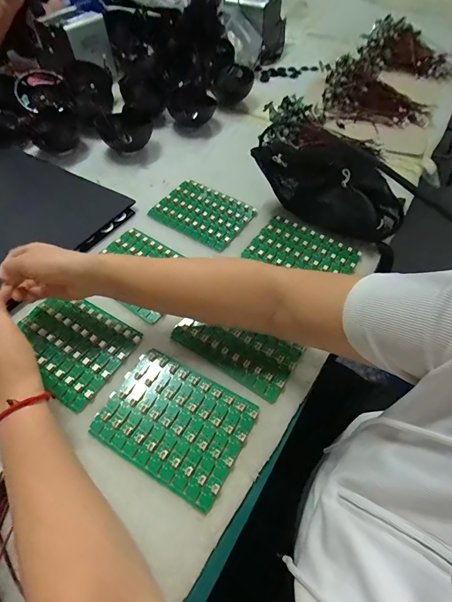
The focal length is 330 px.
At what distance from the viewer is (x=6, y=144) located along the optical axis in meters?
0.726

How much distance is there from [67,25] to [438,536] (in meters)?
1.134

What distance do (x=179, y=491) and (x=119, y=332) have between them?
0.710 ft

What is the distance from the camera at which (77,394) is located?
16.34 inches

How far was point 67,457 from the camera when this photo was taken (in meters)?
0.322

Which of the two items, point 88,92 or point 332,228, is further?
point 88,92

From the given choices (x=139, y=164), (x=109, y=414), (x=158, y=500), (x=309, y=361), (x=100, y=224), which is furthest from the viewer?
(x=139, y=164)

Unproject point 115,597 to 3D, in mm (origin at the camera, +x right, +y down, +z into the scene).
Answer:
(-87, 232, 260)

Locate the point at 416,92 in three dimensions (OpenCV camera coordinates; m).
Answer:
(0.561, -0.616, 0.979)

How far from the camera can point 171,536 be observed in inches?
13.37

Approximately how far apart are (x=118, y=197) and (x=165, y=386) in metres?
0.379

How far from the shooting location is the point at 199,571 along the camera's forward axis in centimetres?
31.9

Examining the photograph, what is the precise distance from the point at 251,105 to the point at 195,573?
3.090 feet

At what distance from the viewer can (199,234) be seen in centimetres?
57.8

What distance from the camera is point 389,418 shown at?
307 mm

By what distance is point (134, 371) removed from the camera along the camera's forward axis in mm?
433

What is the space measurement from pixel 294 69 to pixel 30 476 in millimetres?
1121

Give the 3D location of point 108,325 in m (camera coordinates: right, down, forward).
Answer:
(-0.165, 0.034, 0.469)

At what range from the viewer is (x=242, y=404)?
1.337 ft

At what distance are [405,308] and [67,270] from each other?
35.3cm

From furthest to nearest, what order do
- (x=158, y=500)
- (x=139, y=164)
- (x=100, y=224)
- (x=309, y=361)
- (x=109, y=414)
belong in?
(x=139, y=164), (x=100, y=224), (x=309, y=361), (x=109, y=414), (x=158, y=500)

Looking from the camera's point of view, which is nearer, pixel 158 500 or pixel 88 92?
pixel 158 500

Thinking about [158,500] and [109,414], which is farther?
[109,414]
